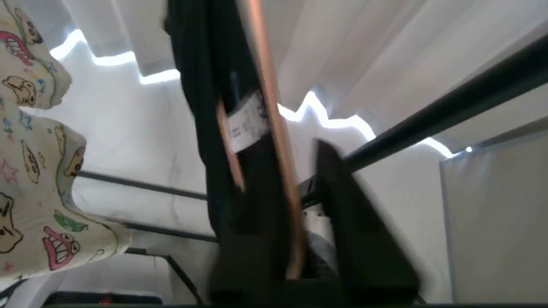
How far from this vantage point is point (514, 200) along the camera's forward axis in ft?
3.320

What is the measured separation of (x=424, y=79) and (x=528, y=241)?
71.1 cm

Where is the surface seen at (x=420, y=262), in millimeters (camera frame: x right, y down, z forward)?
(637, 458, 1177)

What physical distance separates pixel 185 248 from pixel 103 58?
2.686 ft

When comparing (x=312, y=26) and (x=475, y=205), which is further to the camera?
(x=475, y=205)

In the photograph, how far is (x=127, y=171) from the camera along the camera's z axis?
102.9 centimetres

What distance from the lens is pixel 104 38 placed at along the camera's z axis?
100.2 cm

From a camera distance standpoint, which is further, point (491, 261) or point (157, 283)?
point (491, 261)

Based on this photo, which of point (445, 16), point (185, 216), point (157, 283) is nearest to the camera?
point (445, 16)

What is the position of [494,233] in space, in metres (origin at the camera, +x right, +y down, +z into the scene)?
(0.854, 0.299, 1.052)

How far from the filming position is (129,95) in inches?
43.44

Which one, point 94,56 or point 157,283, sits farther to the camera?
point 94,56

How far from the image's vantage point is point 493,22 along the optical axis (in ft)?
1.889

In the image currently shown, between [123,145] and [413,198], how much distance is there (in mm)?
1244

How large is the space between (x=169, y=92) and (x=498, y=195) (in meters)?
1.365

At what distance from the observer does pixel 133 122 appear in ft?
3.551

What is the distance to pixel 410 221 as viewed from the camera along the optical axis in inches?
48.12

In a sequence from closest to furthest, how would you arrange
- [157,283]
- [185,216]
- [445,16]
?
[445,16] → [157,283] → [185,216]

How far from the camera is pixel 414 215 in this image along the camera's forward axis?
1.234 metres

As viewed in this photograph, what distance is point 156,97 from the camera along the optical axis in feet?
3.683

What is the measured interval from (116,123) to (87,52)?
321mm

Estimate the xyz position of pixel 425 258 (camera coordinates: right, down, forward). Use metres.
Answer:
(0.662, 0.447, 1.187)

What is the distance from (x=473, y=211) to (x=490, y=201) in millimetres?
79
